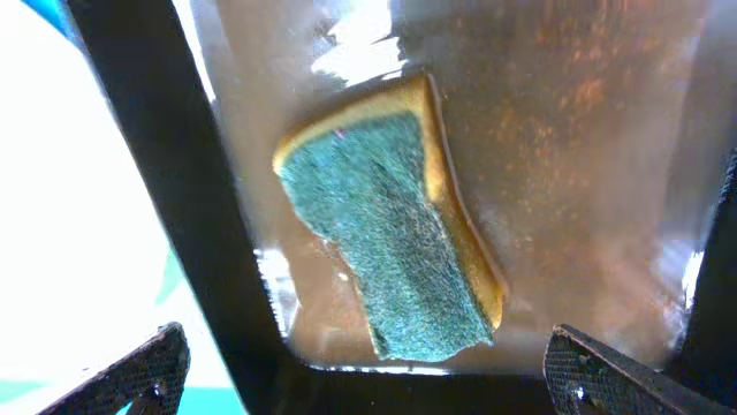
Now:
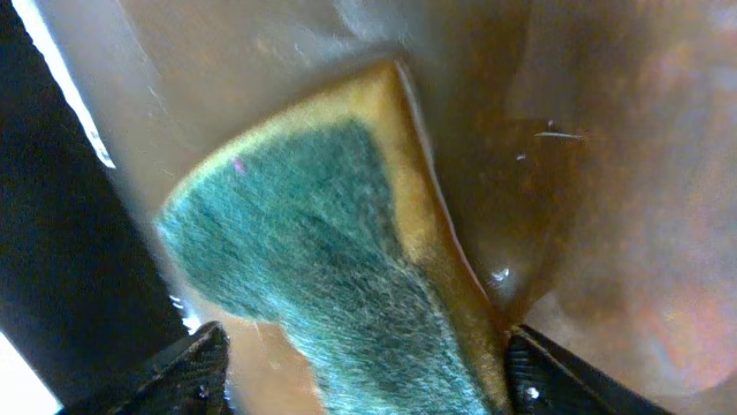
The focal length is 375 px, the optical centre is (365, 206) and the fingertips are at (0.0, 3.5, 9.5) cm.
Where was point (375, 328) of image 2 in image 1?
[408, 240]
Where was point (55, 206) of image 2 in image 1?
[184, 152]
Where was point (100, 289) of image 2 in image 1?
[207, 215]
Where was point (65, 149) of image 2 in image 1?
[198, 121]
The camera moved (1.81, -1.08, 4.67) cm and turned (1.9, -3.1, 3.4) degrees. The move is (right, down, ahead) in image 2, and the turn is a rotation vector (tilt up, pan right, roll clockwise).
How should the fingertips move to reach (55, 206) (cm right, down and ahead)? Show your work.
Same point in image 1: (184, 152)
Lens distortion: small
With the camera's turn undone = (184, 152) rotated by (-1.9, 3.1, -3.4) degrees = (207, 176)
Shift in x = 207 − 55 = 152 px
Pixels from centre = 207 − 365 = -158 px
Depth = (focal length × move right − pixels from centre × move ahead) ÷ shift = (375 × 1.81 − (-158) × 4.67) ÷ 152 = (678.75 − (-737.86)) ÷ 152 = 1416.61 ÷ 152 = 9.3 cm
Right of the camera = (x − centre x) × depth ÷ focal length = (55 − 365) × 9.3 ÷ 375 = -7.7 cm
Down from the camera = (y − centre y) × depth ÷ focal length = (206 − 206) × 9.3 ÷ 375 = 0.0 cm
Offset = (right, down, depth) − fingertips = (-7.7, 0.0, 9.3) − (0.0, 3.5, 9.5) = (-7.7, -3.5, -0.2) cm
Would closing now pinch that exact spot? no
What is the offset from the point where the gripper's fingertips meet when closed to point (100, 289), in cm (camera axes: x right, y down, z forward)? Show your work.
Same point in image 1: (207, 215)
Lens distortion: small
With the camera's turn undone = (207, 215) rotated by (-1.9, 3.1, -3.4) degrees = (231, 236)
Shift in x = 231 − 100 = 131 px
Pixels from centre = 231 − 365 = -134 px
Depth = (focal length × move right − pixels from centre × move ahead) ÷ shift = (375 × 1.81 − (-134) × 4.67) ÷ 131 = (678.75 − (-625.78)) ÷ 131 = 1304.53 ÷ 131 = 10.0 cm
Right of the camera = (x − centre x) × depth ÷ focal length = (100 − 365) × 10.0 ÷ 375 = -7.1 cm
Down from the camera = (y − centre y) × depth ÷ focal length = (289 − 206) × 10.0 ÷ 375 = 2.2 cm
Offset = (right, down, depth) − fingertips = (-7.1, 2.2, 10.0) − (0.0, 3.5, 9.5) = (-7.1, -1.3, 0.5) cm
Would closing now pinch that exact spot? no
